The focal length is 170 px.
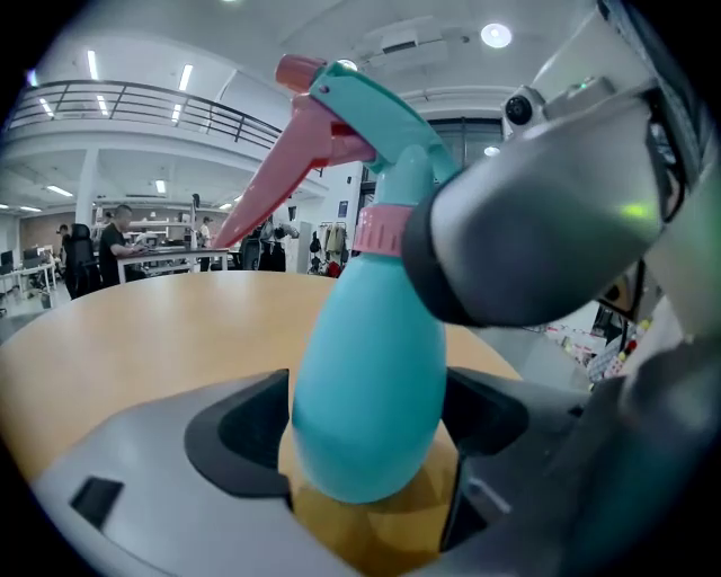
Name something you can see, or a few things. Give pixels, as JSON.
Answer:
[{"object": "teal spray bottle", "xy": [367, 371]}]

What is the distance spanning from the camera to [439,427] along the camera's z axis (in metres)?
0.11

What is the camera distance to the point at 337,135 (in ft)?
0.21

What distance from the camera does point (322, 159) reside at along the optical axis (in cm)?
6.7

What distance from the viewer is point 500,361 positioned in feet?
0.71

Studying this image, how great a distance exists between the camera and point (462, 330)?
32.8 centimetres
